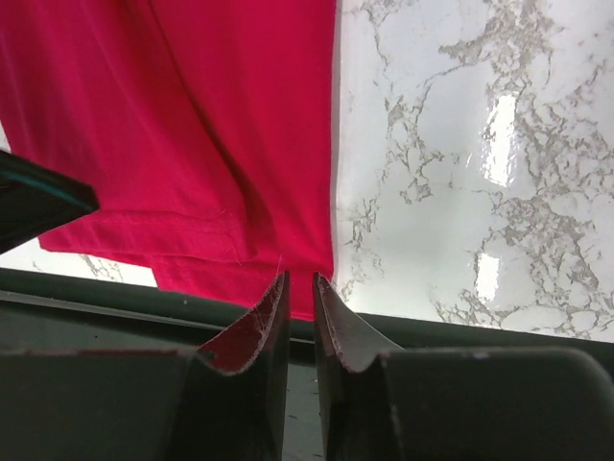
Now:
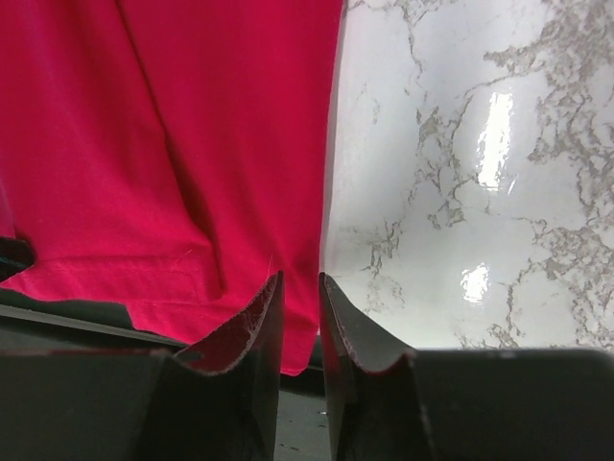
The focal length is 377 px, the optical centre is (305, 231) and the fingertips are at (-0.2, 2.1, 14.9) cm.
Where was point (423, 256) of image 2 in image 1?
[398, 229]
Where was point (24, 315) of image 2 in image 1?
[46, 302]
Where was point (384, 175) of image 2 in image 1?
[360, 157]
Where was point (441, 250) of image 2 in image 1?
[413, 222]
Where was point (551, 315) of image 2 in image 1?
[512, 278]
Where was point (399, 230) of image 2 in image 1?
[376, 207]
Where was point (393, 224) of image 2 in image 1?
[370, 201]
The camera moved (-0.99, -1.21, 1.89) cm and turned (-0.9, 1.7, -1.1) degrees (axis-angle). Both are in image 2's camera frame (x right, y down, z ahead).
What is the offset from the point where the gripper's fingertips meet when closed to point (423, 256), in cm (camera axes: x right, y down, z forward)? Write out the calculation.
Same point in image 1: (398, 229)
Lens distortion: small
Without the rotation = (398, 229) rotated by (0.9, -1.7, 1.1) degrees = (386, 225)
Disparity in x = 386 - 423 = -37 px
Pixels from centre = 386 - 305 = 81 px
Depth = (focal length * move right - pixels from centre * move ahead) / disparity = (377 * (-0.99) - 81 * 1.89) / (-37) = (-373.23 - 153.09) / (-37) = -526.32 / (-37) = 14.2 cm
Right of the camera = (x - centre x) * depth / focal length = (423 - 305) * 14.2 / 377 = 4.4 cm
Down from the camera = (y - centre y) * depth / focal length = (256 - 231) * 14.2 / 377 = 0.9 cm
From the fingertips = (right, down, depth) - fingertips = (4.4, 0.9, 14.2) - (-0.2, 2.1, 14.9) = (4.6, -1.2, -0.7) cm
Between the fingers? maybe
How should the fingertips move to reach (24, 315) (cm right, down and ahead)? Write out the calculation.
Same point in image 1: (46, 302)
Lens distortion: small
Without the rotation = (46, 302) rotated by (0.9, -1.7, 1.1) degrees = (29, 292)
Disparity in y = 292 - 315 = -23 px
Pixels from centre = 292 - 231 = 61 px
Depth = (focal length * move down - pixels from centre * move ahead) / disparity = (377 * (-1.21) - 61 * 1.89) / (-23) = (-456.17 - 115.29) / (-23) = -571.46 / (-23) = 24.8 cm
Right of the camera ~ -18.8 cm
Down from the camera ~ 5.6 cm
From the fingertips = (right, down, depth) - fingertips = (-18.8, 5.6, 24.8) - (-0.2, 2.1, 14.9) = (-18.6, 3.5, 9.9) cm
Between the fingers? no
